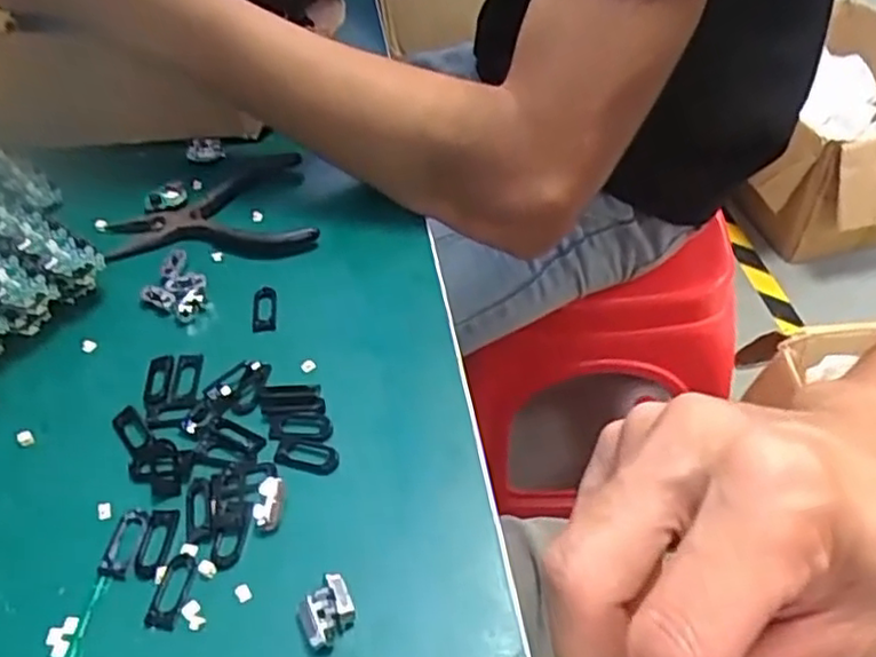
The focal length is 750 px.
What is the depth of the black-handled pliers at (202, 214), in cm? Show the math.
Opposite edges: (107, 260), (300, 156)
True size parallel to the image plane ~ 12.7 cm
Size in pixels = sqrt((300 - 107)**2 + (260 - 156)**2) = 219 px
Distance from the camera = focal length * true size / size in pixels = 750 * 12.7 / 219 = 43.5 cm
